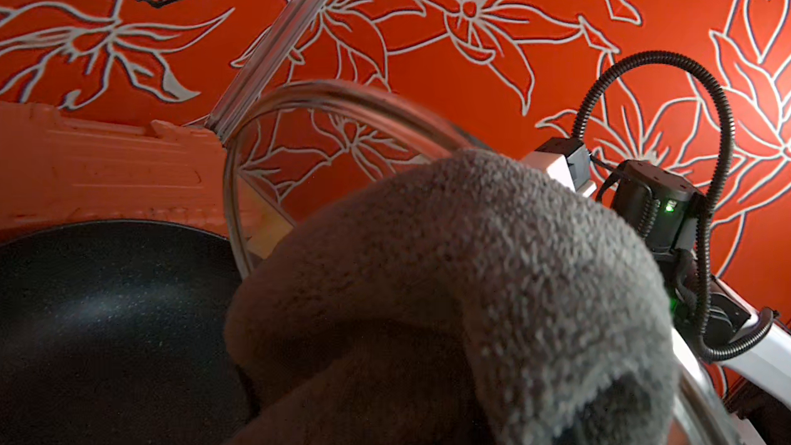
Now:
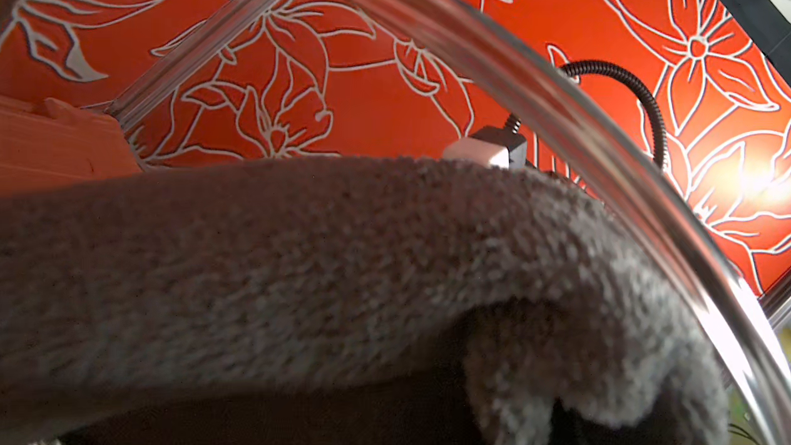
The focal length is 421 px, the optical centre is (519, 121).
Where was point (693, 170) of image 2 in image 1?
[783, 99]
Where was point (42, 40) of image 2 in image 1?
[138, 69]
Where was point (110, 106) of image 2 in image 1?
[208, 120]
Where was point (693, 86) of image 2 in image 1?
[774, 4]
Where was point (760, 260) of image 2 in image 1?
out of view
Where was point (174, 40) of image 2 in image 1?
[244, 51]
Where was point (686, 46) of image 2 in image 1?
out of view
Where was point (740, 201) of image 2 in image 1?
out of view
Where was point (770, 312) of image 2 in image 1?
out of view
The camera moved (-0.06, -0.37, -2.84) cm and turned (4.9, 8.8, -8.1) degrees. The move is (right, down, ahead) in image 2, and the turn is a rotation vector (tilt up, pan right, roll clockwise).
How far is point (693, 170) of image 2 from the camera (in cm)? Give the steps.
In image 1: (783, 99)
Lens distortion: small
Corrected for the turn = (783, 99) rotated by (-4.9, -8.8, 8.1) degrees = (699, 166)
Disparity in x = 699 − 693 = 6 px, too small to triangulate
Estimated depth ≈ 77.1 cm
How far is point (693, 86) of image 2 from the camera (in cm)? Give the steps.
In image 1: (774, 4)
Lens distortion: small
Corrected for the turn = (774, 4) rotated by (-4.9, -8.8, 8.1) degrees = (699, 78)
Disparity in y = 78 − 86 = -8 px, too small to triangulate
Estimated depth ≈ 77.5 cm
